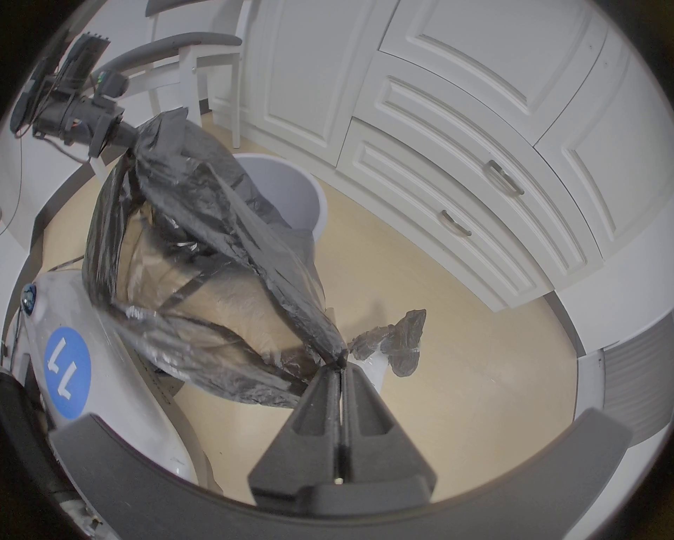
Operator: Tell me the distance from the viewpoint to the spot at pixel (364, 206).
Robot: The depth of the spot at pixel (364, 206) is 0.609 metres.
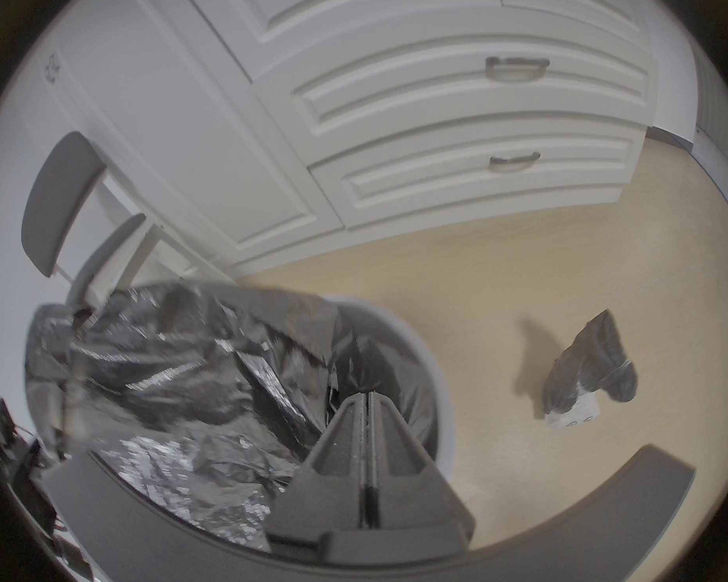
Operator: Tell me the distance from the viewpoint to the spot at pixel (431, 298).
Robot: The depth of the spot at pixel (431, 298) is 0.409 metres.
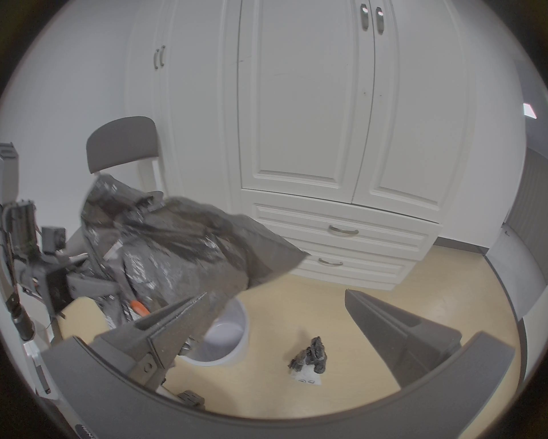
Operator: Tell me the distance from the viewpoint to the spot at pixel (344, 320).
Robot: The depth of the spot at pixel (344, 320) is 0.531 metres.
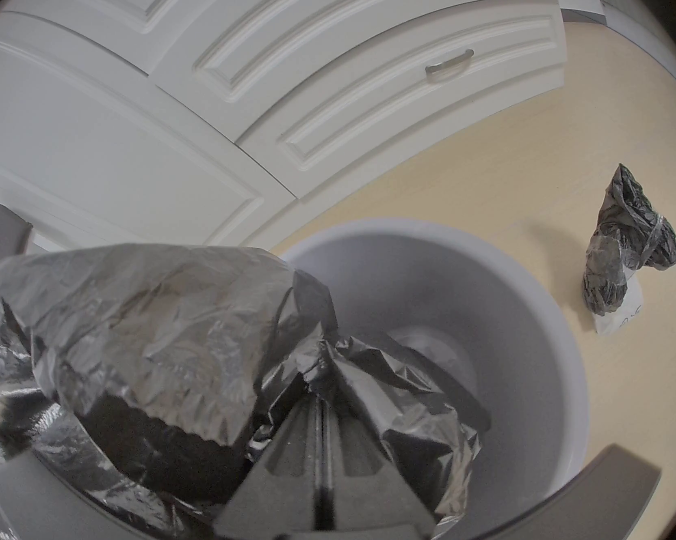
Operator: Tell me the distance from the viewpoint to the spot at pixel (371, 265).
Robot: The depth of the spot at pixel (371, 265) is 0.148 metres.
